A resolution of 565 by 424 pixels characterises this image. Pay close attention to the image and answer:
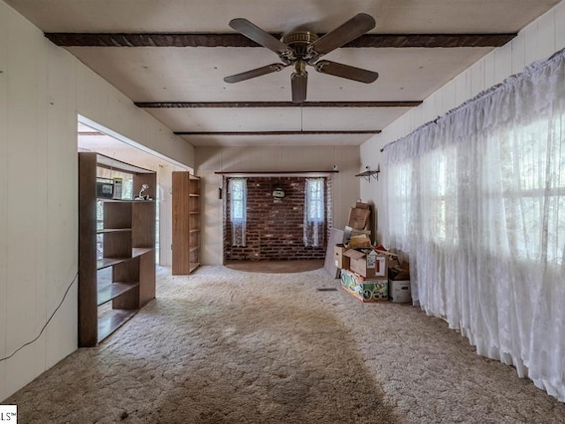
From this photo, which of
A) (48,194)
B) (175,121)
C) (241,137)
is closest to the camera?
(48,194)

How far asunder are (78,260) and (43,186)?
2.30 feet

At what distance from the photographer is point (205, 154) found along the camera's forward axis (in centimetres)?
552

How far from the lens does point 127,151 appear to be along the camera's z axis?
5.29m

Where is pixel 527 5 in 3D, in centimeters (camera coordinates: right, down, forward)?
(153, -129, 171)

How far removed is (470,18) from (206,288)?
13.2 ft

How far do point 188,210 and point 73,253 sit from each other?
2.58 m

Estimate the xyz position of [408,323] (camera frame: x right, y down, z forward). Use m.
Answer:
(1.28, 1.14, 2.77)

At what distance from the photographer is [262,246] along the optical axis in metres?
6.26

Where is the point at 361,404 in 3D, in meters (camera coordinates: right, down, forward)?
(0.48, 1.17, 1.64)

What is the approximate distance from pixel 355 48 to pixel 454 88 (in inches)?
48.1

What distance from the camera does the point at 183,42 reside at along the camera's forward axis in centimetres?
199

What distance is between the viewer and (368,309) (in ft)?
10.4

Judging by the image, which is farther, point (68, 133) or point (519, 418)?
point (68, 133)

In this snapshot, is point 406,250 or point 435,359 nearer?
point 435,359

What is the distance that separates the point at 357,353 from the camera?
2.21 metres

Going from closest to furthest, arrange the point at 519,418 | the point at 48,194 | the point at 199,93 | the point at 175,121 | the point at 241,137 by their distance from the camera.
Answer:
the point at 519,418 → the point at 48,194 → the point at 199,93 → the point at 175,121 → the point at 241,137

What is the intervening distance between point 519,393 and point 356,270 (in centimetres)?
200

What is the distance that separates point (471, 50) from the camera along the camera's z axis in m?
2.21

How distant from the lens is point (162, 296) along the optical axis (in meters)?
3.64

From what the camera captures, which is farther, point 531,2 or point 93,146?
point 93,146

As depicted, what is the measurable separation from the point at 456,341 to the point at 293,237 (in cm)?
413

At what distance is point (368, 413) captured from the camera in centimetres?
157
